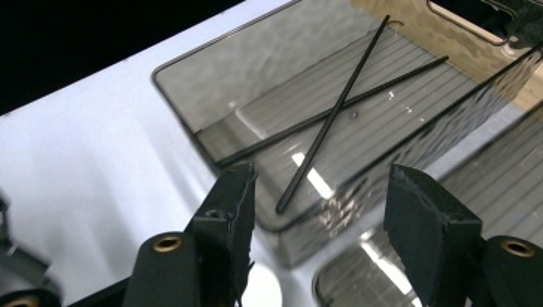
The estimated depth of the surface at 36,224 from the camera is 27.0 cm.
Relative to the camera, the surface at 287,124 sits at a depth of 28.9 cm.
The z-distance from the camera to the surface at 78,258 is 24.7 cm.
